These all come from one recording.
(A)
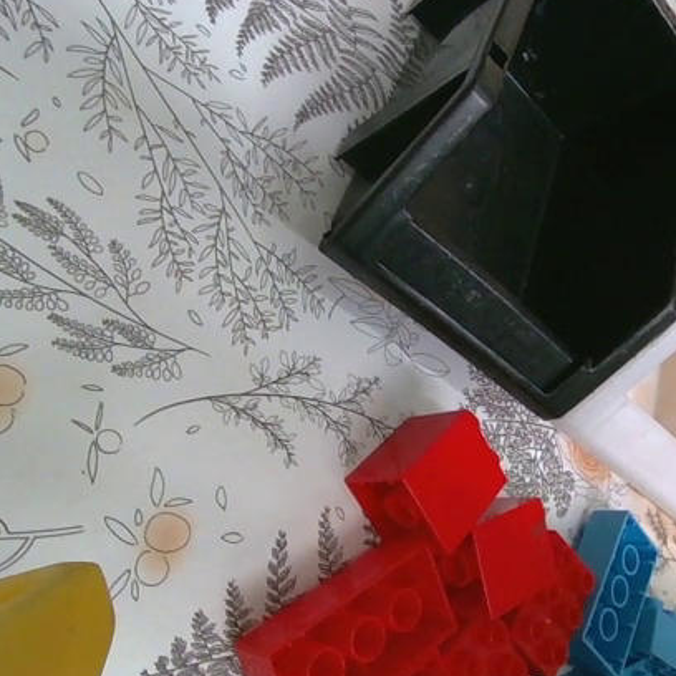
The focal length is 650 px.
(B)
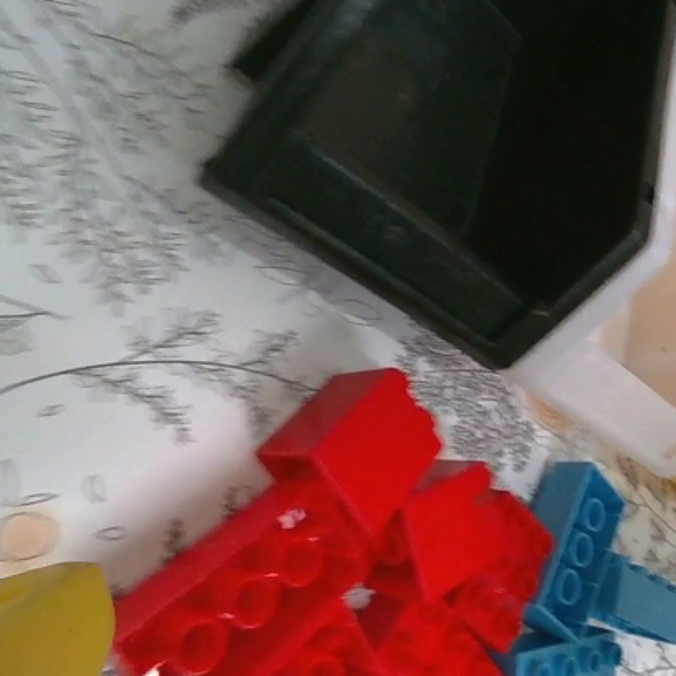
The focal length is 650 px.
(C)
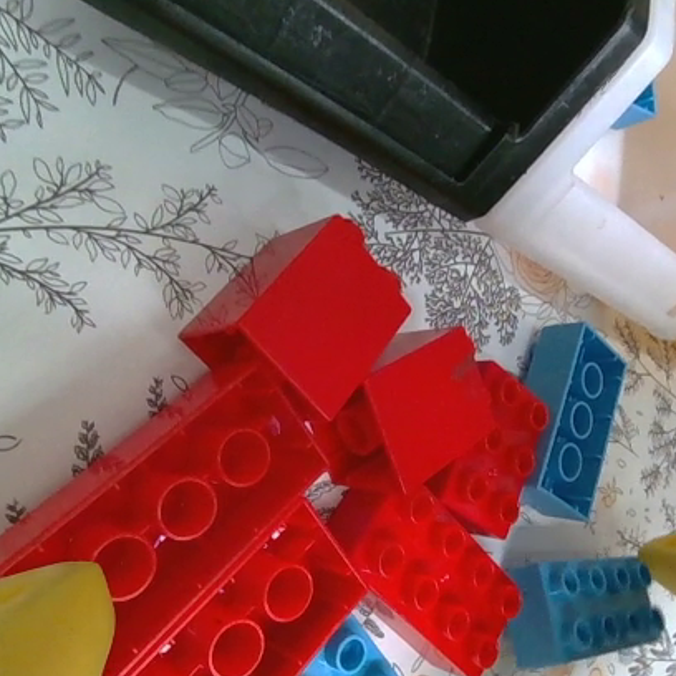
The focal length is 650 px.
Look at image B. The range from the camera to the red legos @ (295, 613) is 17.0 centimetres.
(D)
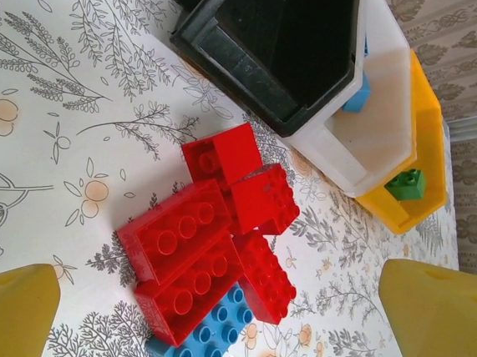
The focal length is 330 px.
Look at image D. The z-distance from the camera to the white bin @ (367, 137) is 33.4 centimetres.
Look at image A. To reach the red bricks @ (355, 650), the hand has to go left.
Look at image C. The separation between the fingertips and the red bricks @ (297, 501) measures 6.2 centimetres.
